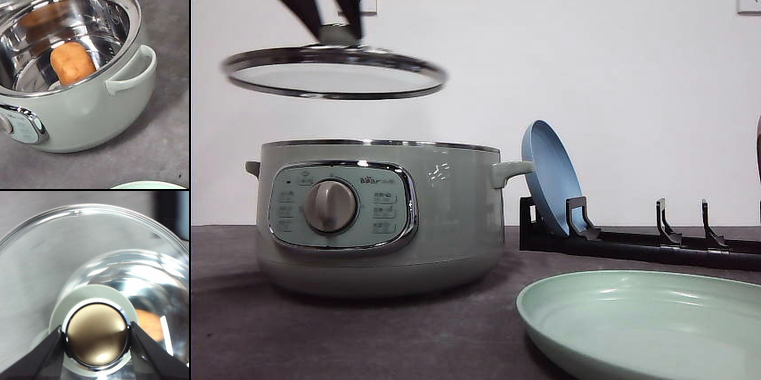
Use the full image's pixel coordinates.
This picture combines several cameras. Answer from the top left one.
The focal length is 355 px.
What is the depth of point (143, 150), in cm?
48.3
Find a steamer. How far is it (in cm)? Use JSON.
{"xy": [65, 88], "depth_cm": 40.3}
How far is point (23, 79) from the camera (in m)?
0.53
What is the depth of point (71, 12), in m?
0.55
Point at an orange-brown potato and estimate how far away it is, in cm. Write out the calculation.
Pixel: (70, 64)
Edges: (54, 70), (87, 54)
Size in pixels = √((87 - 54)² + (70 - 54)²) = 37 px
Real size ≈ 5.3 cm
Distance = focal length × real size / size in pixels = 355 × 5.3 / 37 = 50.9 cm
